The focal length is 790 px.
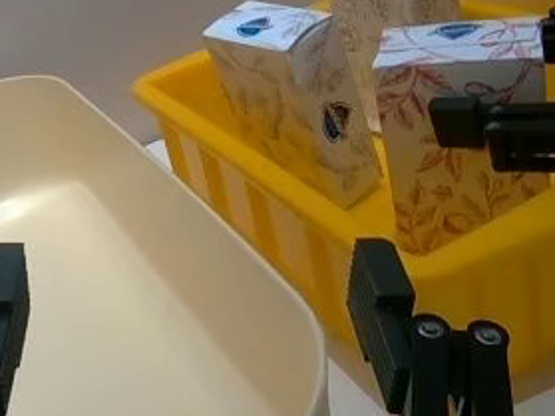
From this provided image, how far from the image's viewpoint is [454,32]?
1.019 feet

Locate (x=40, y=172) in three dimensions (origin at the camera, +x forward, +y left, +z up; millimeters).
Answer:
(471, 146, 21)

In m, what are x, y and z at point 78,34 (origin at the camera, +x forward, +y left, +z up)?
(0.470, 0.124, 0.107)

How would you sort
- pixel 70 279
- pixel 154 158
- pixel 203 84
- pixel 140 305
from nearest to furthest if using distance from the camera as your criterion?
pixel 154 158 < pixel 140 305 < pixel 70 279 < pixel 203 84

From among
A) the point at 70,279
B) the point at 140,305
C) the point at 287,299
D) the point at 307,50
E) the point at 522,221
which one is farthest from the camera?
the point at 70,279

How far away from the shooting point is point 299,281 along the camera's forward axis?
345 mm

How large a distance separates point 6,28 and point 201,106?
12.8cm

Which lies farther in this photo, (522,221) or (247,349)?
(247,349)

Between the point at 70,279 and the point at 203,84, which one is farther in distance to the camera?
the point at 203,84

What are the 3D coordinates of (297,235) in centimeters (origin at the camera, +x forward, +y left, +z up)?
(32.1, -0.7, -1.1)

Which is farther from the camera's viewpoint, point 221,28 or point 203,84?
point 203,84

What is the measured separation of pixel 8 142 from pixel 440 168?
264mm

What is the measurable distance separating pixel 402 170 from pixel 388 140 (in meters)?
0.015

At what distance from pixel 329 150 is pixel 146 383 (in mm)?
136

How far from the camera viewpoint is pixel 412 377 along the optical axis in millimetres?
159

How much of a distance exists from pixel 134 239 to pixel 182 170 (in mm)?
57

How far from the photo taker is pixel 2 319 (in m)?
0.162

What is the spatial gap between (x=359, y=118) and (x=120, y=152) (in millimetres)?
116

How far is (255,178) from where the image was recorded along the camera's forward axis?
319mm

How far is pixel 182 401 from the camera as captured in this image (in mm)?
319

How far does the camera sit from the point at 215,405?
314mm

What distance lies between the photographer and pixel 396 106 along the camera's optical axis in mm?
311

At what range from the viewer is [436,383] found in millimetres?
157
